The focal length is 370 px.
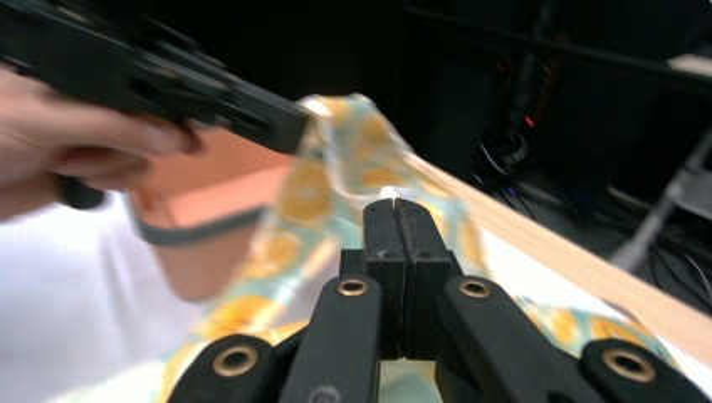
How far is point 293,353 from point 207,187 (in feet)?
1.52

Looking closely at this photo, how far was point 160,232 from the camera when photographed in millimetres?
271

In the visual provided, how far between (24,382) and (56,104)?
0.23 m

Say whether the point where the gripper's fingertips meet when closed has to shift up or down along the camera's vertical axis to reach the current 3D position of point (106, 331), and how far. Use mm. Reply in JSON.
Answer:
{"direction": "down", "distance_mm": 101}

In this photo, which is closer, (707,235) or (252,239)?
(252,239)

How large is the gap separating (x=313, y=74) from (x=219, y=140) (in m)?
0.62

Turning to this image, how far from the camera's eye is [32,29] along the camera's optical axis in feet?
0.47

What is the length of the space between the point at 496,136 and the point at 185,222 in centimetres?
140.8

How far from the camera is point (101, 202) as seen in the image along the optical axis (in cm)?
21.8

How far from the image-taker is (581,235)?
5.399 ft

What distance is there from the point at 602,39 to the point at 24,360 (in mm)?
1601

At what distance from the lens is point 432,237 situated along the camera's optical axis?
0.277 feet

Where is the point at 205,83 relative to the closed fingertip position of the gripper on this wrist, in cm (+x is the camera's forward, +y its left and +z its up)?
(5.4, 7.7, 6.0)

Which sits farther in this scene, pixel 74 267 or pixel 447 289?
pixel 74 267

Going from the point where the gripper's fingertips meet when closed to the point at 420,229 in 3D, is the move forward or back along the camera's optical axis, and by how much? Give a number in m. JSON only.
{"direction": "back", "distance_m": 0.024}

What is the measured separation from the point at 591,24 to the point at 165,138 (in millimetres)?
1510

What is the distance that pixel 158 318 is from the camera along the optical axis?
312mm

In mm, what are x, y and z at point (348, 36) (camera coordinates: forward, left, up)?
(1046, 20, 474)

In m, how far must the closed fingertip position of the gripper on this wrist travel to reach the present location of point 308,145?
0.09

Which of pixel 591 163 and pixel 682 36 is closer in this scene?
pixel 682 36

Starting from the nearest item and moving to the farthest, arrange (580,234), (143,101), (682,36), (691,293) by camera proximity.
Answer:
(143,101), (682,36), (691,293), (580,234)

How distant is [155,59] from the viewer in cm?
16.4

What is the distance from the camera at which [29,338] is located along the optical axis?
29.1 cm

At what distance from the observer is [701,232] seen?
5.069ft

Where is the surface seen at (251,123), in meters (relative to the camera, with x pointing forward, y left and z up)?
(0.180, 0.051, 0.038)

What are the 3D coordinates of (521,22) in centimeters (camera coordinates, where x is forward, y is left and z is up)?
(119.8, -54.9, 59.0)

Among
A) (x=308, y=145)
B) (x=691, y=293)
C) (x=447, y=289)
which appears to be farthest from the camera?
(x=691, y=293)
